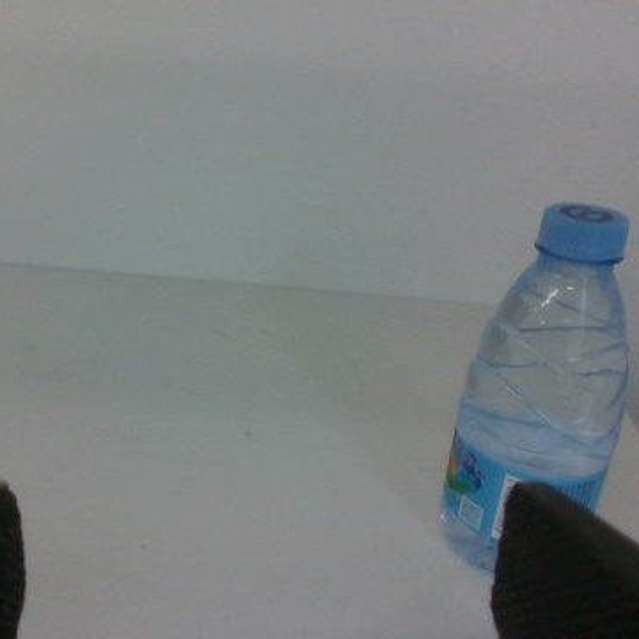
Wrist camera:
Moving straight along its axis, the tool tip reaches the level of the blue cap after 7 inches.
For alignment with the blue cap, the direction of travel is right.
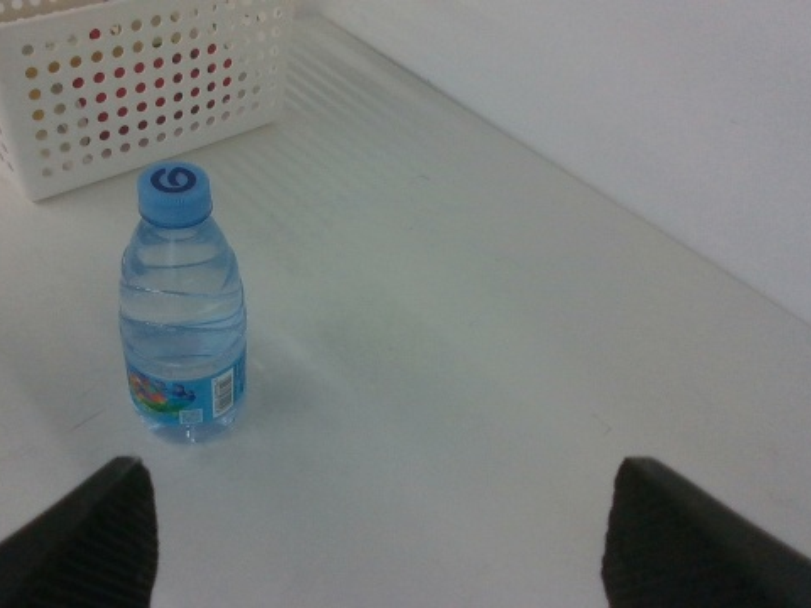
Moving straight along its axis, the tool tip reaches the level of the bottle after 9 inches.
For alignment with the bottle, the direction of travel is left.
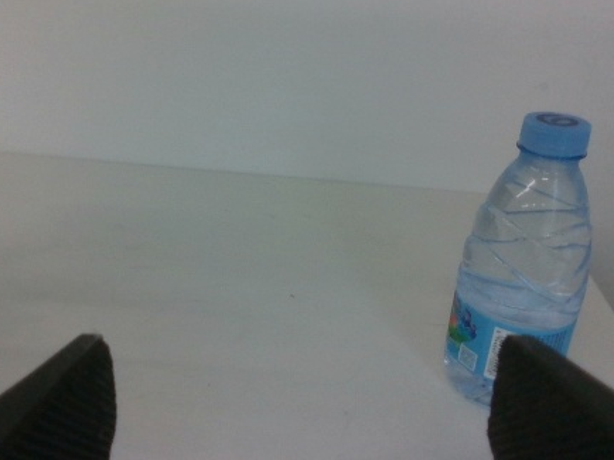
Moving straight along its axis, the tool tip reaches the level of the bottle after 7 inches.
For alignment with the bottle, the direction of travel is right.
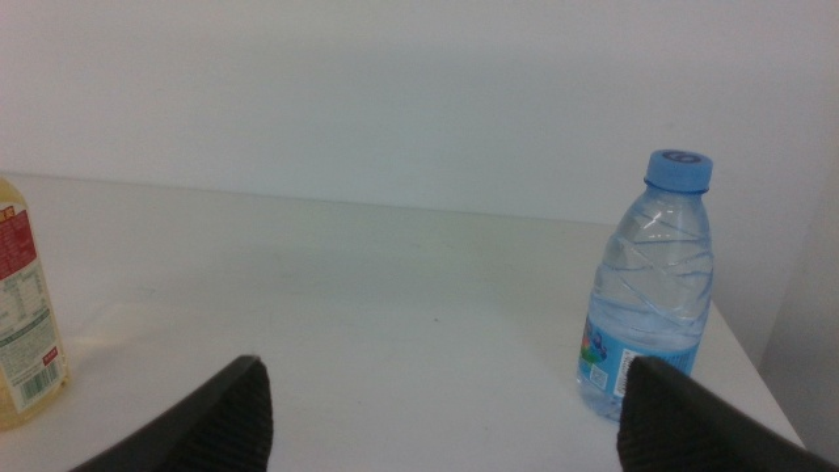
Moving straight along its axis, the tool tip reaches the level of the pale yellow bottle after 7 inches.
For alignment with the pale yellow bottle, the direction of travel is left.
